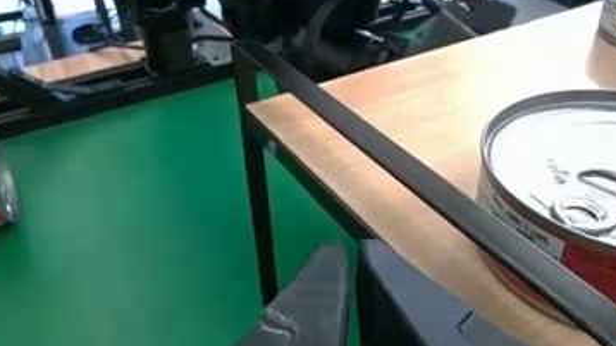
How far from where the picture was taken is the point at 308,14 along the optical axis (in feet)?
1.286

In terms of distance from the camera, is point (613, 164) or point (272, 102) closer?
point (613, 164)

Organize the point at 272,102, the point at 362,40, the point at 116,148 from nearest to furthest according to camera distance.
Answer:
1. the point at 272,102
2. the point at 362,40
3. the point at 116,148

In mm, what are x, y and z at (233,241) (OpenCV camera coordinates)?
(-55, 50, 411)

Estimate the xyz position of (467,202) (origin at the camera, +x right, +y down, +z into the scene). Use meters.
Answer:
(0.043, 0.008, 0.153)

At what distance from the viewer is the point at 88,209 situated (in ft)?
1.483

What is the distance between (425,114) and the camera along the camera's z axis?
0.254m

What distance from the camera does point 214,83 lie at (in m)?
0.634

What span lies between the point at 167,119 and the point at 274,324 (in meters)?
0.522

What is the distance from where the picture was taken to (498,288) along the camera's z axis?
0.547 ft

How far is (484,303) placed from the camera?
16.2cm

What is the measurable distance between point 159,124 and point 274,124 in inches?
13.32

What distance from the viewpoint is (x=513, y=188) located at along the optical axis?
0.502ft

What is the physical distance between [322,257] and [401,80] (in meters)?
0.203

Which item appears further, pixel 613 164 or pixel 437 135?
pixel 437 135

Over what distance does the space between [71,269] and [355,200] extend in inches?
10.64

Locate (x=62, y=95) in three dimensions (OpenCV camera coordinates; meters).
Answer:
(-0.253, -0.080, 0.576)

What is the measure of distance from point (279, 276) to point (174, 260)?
7.7 centimetres

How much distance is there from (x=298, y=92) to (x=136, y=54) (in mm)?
529

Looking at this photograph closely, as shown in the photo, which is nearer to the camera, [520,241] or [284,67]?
[520,241]

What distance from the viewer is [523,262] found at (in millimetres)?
135

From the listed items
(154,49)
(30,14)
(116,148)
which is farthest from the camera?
(30,14)

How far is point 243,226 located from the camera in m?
0.426
